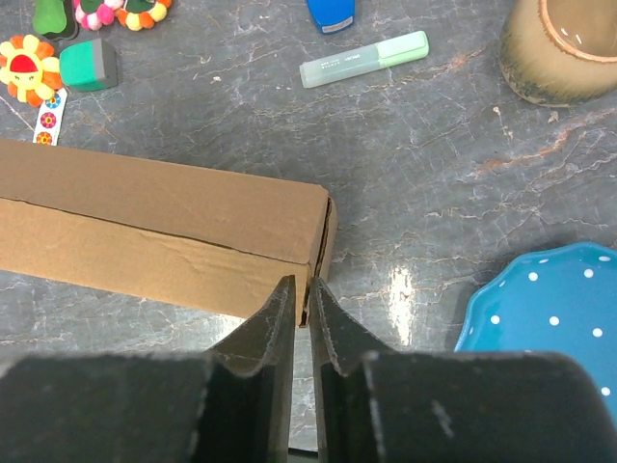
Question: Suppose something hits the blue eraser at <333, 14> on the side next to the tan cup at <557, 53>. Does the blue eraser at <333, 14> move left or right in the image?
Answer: Left

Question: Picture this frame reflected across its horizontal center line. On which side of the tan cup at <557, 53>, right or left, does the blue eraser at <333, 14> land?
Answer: Left

